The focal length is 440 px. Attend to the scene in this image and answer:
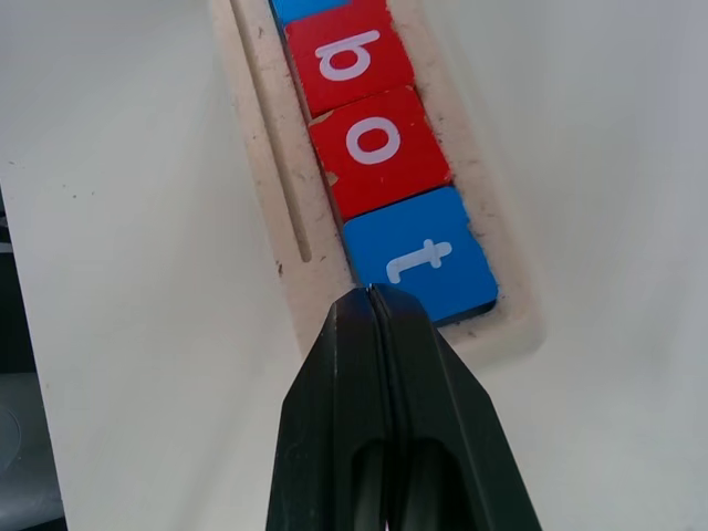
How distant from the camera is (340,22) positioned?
128 millimetres

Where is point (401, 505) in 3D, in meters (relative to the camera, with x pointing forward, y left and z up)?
(0.062, -0.008, -0.034)

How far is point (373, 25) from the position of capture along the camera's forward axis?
0.416 ft

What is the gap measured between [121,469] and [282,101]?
114 mm

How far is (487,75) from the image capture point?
0.413ft

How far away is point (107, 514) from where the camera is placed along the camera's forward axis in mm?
115

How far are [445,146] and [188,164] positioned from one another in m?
0.08

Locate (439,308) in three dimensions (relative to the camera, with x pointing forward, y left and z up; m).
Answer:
(0.104, -0.022, -0.010)

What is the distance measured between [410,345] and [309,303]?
4.8cm

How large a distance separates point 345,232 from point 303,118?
1.52 inches

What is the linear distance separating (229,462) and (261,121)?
0.315 ft

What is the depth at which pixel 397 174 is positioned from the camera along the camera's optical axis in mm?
115

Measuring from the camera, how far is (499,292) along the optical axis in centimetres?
10.8

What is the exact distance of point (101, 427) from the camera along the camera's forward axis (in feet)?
0.40

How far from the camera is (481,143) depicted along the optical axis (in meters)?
0.12

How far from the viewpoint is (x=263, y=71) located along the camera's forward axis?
0.439 feet

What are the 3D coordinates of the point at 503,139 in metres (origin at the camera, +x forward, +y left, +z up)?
(0.121, -0.044, 0.035)

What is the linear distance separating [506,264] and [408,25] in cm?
7.7
